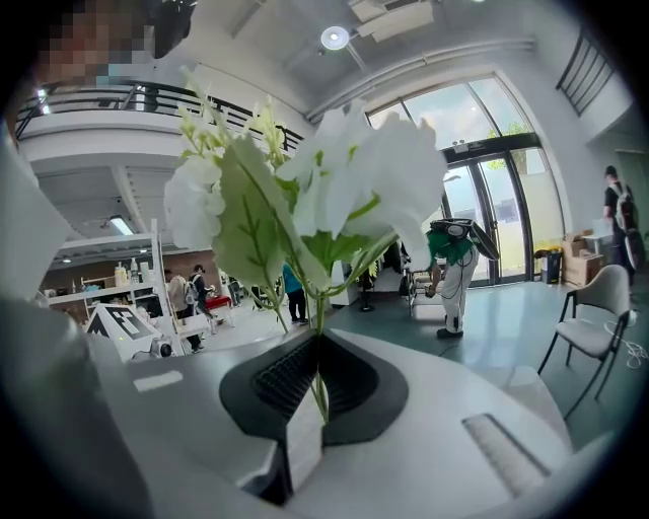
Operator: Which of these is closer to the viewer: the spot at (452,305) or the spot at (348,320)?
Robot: The spot at (452,305)
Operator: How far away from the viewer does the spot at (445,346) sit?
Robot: 1.18 meters
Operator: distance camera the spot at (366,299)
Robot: 2.68 meters
